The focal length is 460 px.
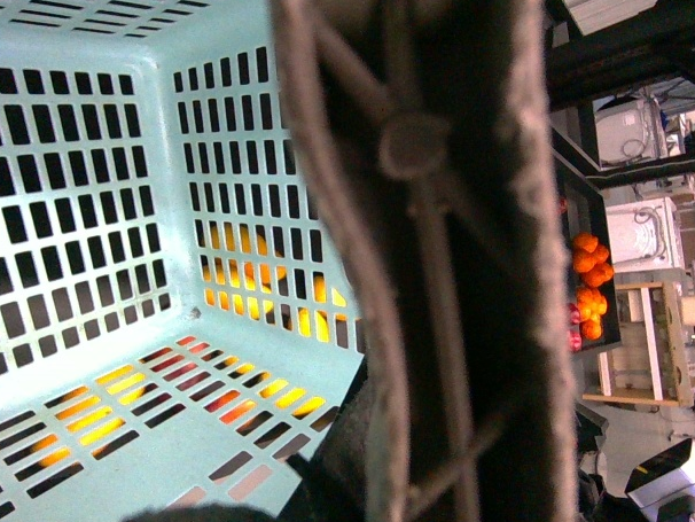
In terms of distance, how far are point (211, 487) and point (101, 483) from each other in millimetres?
58

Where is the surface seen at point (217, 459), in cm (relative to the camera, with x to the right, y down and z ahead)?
(-6.9, 10.6, 24.1)

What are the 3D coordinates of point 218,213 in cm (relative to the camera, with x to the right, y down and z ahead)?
(-9.0, -3.3, 31.9)

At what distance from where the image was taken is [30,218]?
0.245 m

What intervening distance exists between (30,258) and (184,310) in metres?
0.111

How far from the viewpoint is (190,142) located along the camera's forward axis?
315 millimetres

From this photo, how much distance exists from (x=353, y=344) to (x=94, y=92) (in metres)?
0.225

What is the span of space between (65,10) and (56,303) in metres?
0.168

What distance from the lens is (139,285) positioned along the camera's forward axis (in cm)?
32.6

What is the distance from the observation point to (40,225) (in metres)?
0.273

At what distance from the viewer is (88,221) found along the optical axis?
11.50 inches

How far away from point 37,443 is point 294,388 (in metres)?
0.146

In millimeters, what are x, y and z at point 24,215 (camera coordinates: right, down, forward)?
(-173, -25, 244)

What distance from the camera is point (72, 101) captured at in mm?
273

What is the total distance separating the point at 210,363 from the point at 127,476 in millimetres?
95

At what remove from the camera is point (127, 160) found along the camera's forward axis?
306 millimetres

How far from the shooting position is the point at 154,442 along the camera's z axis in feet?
0.832

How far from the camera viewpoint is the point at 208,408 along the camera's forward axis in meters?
0.277
